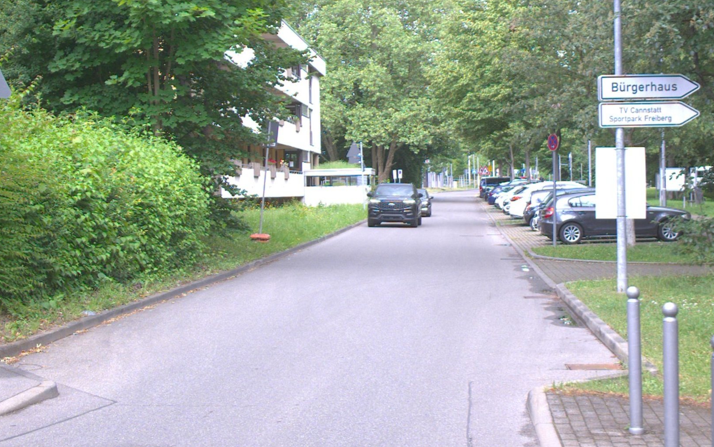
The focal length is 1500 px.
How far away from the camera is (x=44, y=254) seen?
1657 cm

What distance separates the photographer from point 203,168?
26036 mm

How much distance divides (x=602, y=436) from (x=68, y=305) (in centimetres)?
958

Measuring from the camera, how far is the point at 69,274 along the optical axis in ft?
57.4

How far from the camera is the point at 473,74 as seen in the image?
60.1 metres

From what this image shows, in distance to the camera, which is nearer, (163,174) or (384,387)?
(384,387)

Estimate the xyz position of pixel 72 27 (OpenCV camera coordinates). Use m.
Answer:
(-5.13, -3.50, 27.01)

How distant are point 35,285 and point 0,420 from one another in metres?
6.31

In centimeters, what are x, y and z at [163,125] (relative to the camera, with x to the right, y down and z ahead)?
(-362, -182, 2814)

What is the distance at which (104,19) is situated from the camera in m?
28.1

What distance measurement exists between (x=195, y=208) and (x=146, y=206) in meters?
3.87

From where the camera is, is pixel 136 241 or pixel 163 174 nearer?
pixel 136 241

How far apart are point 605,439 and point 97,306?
9.86m

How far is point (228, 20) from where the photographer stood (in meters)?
26.3

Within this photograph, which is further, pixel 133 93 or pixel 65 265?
pixel 133 93

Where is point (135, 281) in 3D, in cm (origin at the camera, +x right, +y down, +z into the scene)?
(-304, 79, 2066)

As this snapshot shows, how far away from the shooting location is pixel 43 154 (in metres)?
17.6

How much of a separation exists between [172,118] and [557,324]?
38.3 feet

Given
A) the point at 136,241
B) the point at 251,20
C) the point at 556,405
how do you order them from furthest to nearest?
the point at 251,20 → the point at 136,241 → the point at 556,405

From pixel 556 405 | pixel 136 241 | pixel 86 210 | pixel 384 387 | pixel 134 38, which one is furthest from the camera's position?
pixel 134 38

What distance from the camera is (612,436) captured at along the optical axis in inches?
378

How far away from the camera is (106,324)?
1716 cm

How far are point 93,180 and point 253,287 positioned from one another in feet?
21.2
